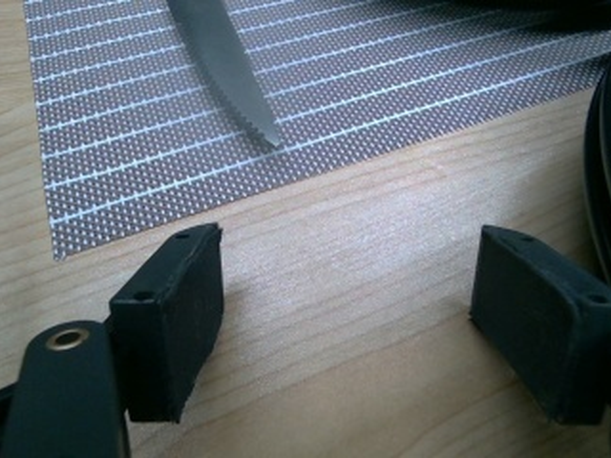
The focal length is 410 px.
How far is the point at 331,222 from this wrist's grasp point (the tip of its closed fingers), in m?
0.011

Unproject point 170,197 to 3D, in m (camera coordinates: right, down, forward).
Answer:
(-0.039, -0.009, 0.121)

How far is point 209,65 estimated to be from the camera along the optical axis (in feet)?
0.461

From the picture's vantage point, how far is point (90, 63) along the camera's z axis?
15.1cm

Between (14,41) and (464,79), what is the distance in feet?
0.557

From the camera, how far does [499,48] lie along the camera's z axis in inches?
6.21

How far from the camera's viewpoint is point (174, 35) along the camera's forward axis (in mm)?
160

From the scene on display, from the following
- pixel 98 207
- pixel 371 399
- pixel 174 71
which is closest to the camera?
pixel 371 399

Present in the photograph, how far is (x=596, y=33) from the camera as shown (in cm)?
16.3

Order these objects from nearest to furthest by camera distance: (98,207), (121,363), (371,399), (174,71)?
(121,363)
(371,399)
(98,207)
(174,71)

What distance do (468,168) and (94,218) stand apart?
11.2cm

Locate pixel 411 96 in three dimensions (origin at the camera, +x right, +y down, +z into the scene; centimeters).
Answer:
(3.7, -4.6, 14.4)

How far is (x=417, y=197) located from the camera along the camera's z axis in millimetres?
122

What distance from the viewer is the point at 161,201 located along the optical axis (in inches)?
4.74

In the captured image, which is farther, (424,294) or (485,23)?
(485,23)

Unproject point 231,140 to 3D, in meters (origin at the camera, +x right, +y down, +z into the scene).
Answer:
(-0.023, -0.028, 0.133)

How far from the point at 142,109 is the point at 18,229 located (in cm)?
5.3

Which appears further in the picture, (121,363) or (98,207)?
(98,207)

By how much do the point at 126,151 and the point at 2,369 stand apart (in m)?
0.068

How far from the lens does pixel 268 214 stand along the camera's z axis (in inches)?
4.67

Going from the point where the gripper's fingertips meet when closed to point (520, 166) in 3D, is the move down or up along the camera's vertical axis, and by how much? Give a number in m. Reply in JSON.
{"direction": "up", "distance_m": 0.026}

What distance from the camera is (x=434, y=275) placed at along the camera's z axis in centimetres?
10.9

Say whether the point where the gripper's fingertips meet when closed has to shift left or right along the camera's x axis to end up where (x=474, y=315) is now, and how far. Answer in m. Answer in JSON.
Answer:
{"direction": "right", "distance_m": 0.030}

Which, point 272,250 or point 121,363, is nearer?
point 121,363

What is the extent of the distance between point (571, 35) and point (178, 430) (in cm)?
19.4

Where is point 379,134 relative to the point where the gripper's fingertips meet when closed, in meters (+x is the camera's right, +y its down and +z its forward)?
(0.012, -0.038, 0.022)

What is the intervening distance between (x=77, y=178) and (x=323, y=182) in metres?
0.074
